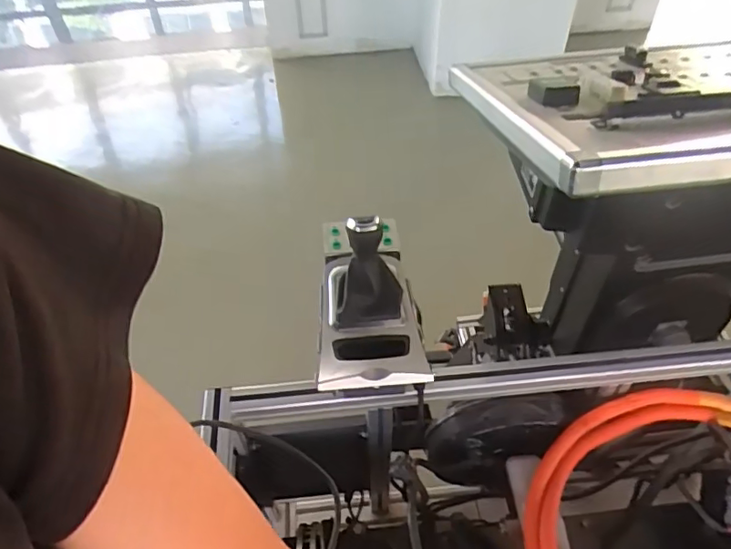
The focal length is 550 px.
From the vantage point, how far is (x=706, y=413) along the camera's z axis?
0.85 metres

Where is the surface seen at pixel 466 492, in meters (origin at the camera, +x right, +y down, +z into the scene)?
(0.202, 0.438, 1.102)

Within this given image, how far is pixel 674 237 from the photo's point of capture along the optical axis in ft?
3.19

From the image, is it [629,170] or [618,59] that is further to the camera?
[618,59]

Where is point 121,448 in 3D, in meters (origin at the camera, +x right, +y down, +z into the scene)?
(-0.100, 0.071, 0.226)

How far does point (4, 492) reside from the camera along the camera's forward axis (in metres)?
0.19

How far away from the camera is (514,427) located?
850 millimetres

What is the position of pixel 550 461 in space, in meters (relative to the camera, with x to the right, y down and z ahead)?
(0.276, 0.280, 0.822)

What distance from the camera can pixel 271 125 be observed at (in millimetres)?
2662

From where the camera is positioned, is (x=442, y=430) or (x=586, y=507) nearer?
(x=442, y=430)

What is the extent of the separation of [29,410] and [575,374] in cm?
79.5

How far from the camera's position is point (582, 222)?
96.2cm

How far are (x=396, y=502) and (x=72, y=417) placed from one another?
109.8cm

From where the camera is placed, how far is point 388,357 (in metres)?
0.74

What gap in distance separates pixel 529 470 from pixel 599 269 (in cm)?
41.4

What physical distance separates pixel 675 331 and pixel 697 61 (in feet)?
1.80

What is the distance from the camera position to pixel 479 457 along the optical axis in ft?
2.84

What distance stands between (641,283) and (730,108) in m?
0.37

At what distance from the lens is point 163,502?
0.24 meters

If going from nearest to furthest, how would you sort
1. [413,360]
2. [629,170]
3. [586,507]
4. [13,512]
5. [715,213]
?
[13,512], [629,170], [413,360], [715,213], [586,507]

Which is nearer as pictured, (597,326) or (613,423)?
(613,423)

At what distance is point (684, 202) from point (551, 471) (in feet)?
1.60

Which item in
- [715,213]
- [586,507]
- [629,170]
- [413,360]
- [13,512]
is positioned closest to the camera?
[13,512]
